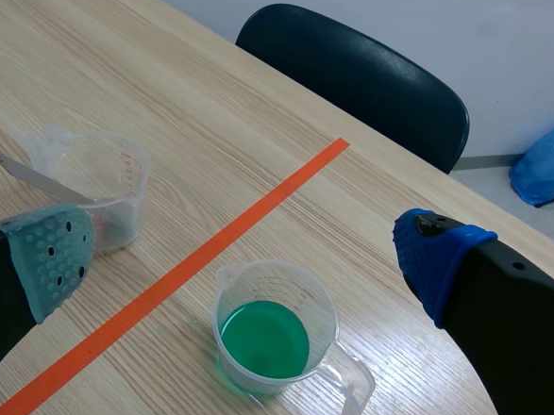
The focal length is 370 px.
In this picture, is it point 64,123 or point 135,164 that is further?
point 64,123

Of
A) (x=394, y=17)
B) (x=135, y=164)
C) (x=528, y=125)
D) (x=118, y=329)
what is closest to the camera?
(x=118, y=329)

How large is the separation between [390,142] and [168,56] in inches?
14.92

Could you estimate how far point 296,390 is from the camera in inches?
12.44

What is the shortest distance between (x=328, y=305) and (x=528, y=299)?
0.712 feet

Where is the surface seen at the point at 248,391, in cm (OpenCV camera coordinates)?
(-2.3, 15.0, 29.7)

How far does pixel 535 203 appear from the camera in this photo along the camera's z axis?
64.96 inches

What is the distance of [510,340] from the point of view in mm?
73

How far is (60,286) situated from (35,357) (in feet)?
0.852

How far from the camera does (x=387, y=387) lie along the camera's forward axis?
0.333 metres

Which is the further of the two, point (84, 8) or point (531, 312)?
point (84, 8)

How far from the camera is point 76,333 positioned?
0.312 metres

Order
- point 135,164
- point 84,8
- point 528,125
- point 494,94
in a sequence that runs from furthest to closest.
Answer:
point 528,125 > point 494,94 > point 84,8 > point 135,164

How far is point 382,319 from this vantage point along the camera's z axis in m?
0.375

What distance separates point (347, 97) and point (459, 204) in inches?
9.83

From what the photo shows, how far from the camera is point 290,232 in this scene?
0.422 meters

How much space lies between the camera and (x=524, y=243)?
0.482 meters

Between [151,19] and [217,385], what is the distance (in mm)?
625

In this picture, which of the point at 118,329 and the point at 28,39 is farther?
the point at 28,39

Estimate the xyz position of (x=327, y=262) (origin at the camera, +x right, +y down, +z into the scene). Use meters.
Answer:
(0.056, 0.061, 0.405)

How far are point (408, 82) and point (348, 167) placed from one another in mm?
191

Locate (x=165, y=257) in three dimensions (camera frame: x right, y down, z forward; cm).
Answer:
(-11.3, 5.0, 37.4)

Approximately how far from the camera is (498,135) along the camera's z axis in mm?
1552
